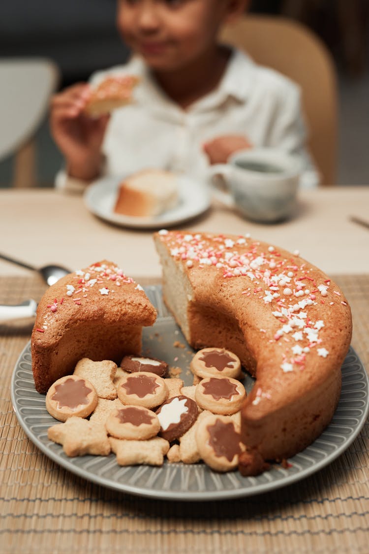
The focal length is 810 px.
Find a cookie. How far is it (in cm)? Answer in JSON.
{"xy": [80, 437], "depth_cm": 62.2}
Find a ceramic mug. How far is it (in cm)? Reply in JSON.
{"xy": [259, 183], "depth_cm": 93.6}
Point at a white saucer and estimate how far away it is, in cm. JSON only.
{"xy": [169, 218], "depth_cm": 95.9}
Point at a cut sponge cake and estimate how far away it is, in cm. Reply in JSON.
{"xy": [262, 328], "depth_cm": 67.2}
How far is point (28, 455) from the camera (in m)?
0.656
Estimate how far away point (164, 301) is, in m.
0.814
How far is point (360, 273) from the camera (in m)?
0.883
